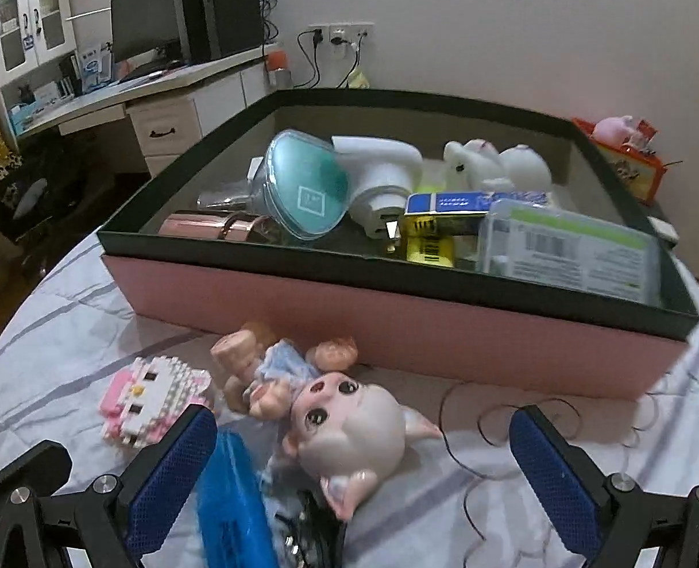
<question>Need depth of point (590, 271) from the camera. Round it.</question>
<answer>about 12cm</answer>
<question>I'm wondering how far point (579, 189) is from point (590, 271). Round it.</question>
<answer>about 15cm</answer>
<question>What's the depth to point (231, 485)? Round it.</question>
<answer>about 10cm</answer>
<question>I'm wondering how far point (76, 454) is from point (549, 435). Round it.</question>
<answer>about 19cm</answer>
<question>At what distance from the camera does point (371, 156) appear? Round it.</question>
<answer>about 19cm</answer>
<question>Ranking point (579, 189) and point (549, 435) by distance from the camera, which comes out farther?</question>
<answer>point (579, 189)</answer>
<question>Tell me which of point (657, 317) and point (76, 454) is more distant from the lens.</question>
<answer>point (76, 454)</answer>
